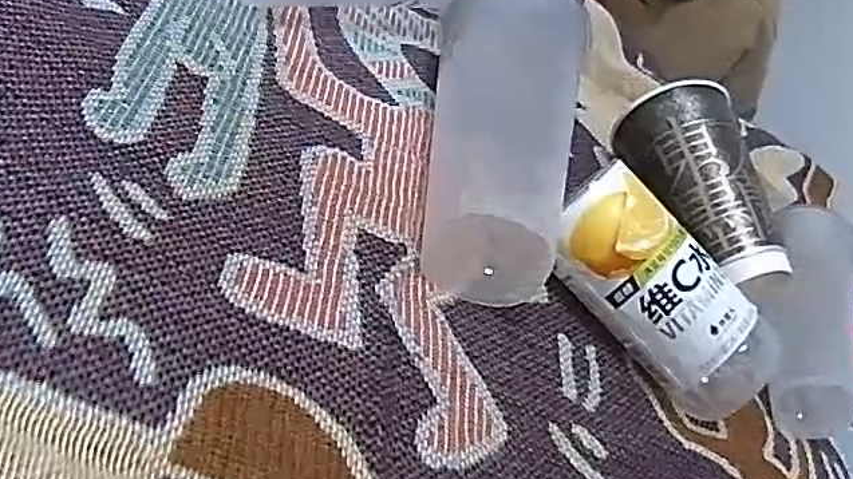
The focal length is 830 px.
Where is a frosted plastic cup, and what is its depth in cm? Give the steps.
Position in the image: (514, 35)
Edge pixels: (433, 124), (569, 146)
Apparent size = √((569 - 433)² + (146 - 124)²) = 138 px
Actual size ≈ 6.5 cm
Distance = focal length · actual size / apparent size = 830 · 6.5 / 138 = 39.1 cm
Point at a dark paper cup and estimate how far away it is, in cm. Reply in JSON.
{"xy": [678, 138], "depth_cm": 49.5}
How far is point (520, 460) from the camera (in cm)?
32.7
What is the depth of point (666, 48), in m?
0.996
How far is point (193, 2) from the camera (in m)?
0.340
